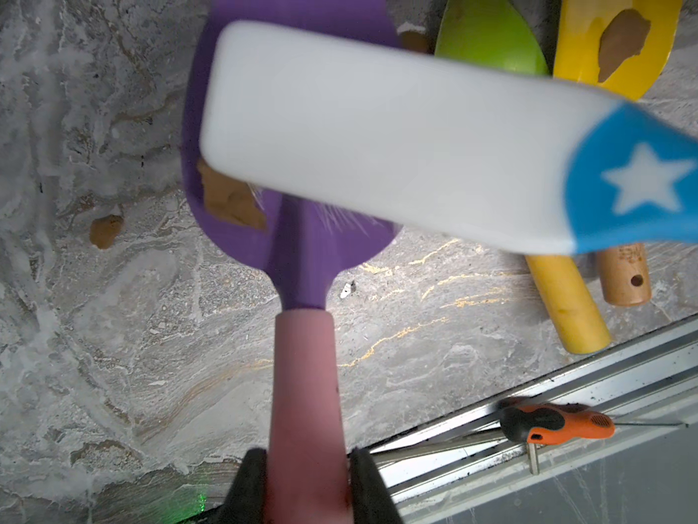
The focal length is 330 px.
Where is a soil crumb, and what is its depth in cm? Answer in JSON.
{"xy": [629, 28], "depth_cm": 18.6}
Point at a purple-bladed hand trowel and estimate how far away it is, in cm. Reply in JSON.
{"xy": [314, 241], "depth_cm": 9.7}
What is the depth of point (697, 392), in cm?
26.7
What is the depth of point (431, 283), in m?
0.23
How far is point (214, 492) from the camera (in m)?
0.27
